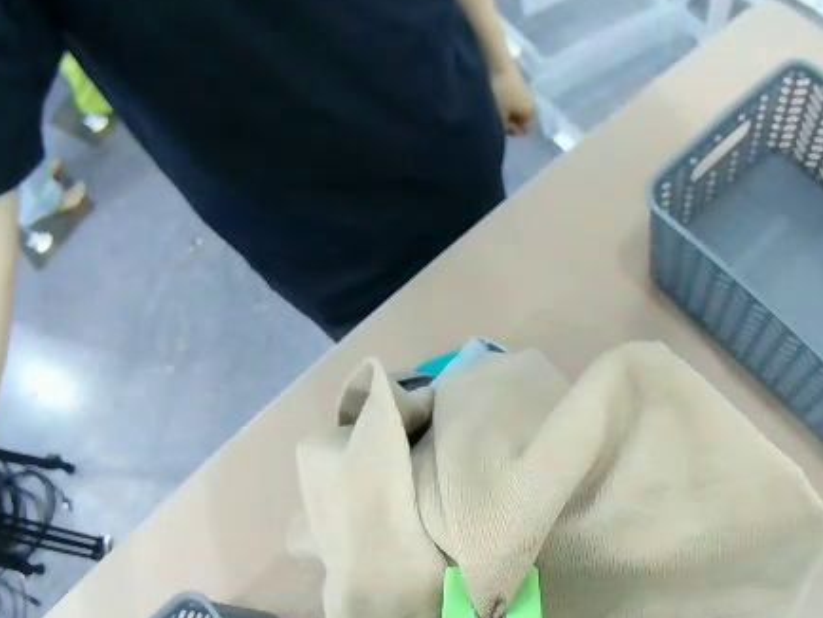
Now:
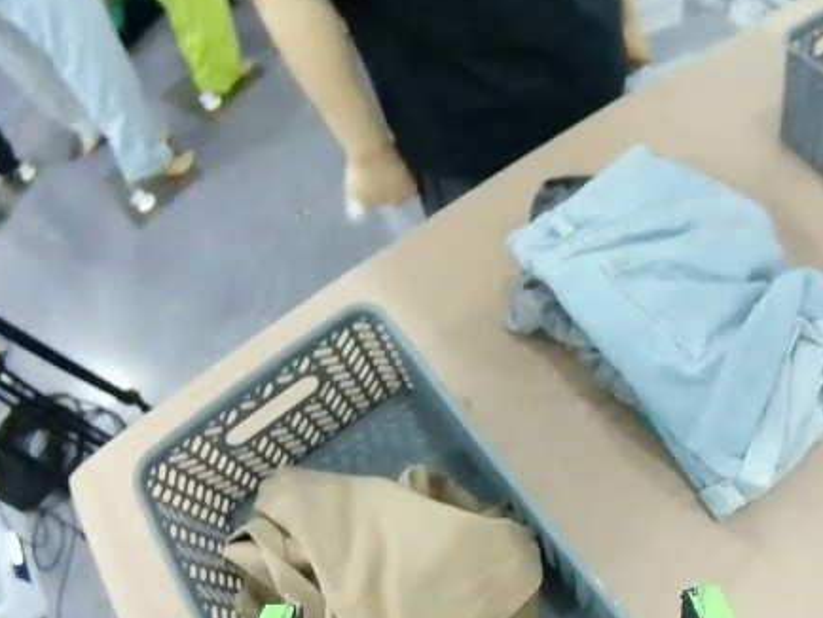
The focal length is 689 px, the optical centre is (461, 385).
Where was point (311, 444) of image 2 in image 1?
out of view
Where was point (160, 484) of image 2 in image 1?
out of view
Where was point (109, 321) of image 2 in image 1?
[22, 375]
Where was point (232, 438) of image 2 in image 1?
out of view
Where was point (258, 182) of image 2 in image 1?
[150, 213]
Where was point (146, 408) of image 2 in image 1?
[70, 468]
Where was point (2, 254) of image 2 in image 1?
out of view
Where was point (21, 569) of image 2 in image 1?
out of view
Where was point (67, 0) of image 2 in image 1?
out of view
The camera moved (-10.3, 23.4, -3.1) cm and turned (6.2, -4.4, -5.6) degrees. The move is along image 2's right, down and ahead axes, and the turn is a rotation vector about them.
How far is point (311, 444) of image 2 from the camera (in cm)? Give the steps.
In image 1: out of view, so can't triangulate
Estimated depth ≈ 56.3 cm
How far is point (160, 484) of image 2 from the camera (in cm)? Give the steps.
In image 1: out of view, so can't triangulate
Estimated depth ≈ 47.3 cm
